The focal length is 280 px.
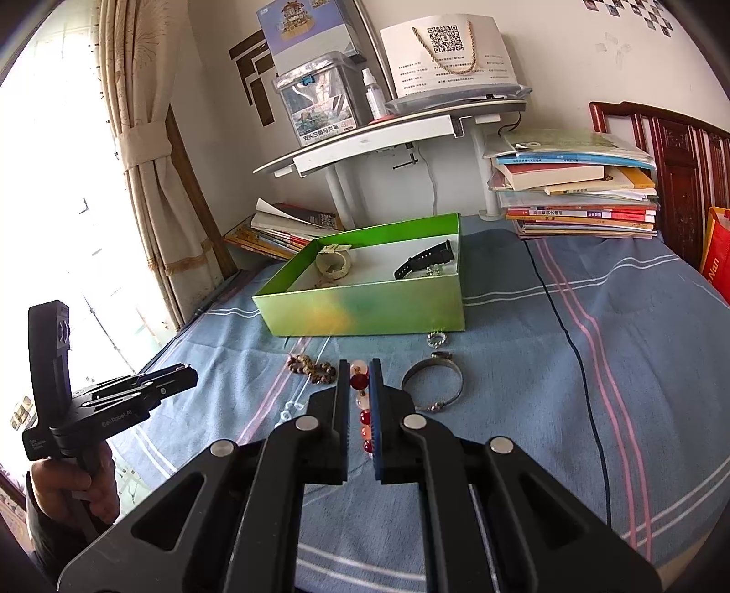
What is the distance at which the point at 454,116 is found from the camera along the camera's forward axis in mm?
302

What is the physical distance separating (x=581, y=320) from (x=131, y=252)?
2.704 feet

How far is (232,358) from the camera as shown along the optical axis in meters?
0.387

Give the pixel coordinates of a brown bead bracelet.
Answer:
(312, 368)

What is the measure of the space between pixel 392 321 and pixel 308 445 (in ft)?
0.815

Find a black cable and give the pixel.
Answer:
[577, 355]

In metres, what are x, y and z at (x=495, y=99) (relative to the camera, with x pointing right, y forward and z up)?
(0.182, 0.279, 0.268)

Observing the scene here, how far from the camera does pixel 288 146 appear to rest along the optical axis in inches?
25.73

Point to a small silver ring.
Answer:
[437, 339]

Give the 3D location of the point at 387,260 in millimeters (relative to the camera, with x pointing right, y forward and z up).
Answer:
(44, 478, 61)

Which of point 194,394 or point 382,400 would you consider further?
point 194,394

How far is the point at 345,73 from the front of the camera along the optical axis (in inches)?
15.96

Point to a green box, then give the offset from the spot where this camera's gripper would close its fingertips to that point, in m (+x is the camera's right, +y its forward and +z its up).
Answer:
[365,312], offset (0.004, 0.192, 0.018)

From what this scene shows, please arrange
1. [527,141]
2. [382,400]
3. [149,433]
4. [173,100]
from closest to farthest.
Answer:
[382,400]
[149,433]
[527,141]
[173,100]

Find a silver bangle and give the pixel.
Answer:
(434, 383)

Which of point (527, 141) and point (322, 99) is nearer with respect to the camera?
point (527, 141)

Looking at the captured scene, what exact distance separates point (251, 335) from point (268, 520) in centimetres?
41.5

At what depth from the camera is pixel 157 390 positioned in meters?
0.169

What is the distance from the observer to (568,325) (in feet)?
0.791

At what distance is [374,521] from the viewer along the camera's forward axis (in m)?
0.152

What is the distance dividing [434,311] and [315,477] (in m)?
0.246

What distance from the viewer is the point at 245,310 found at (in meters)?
0.518
